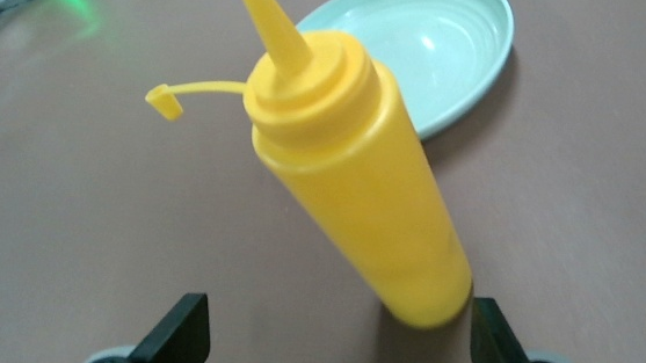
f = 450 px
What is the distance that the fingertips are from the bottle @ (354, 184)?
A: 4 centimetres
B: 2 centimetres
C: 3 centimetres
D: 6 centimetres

D

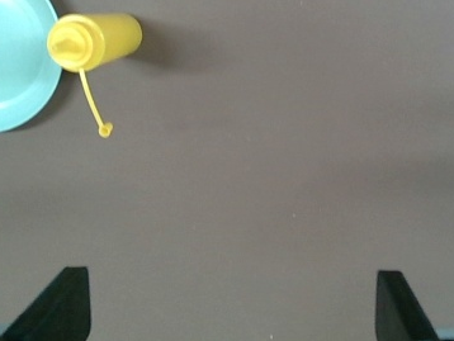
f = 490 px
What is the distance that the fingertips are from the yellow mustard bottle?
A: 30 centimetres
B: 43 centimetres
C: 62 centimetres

A

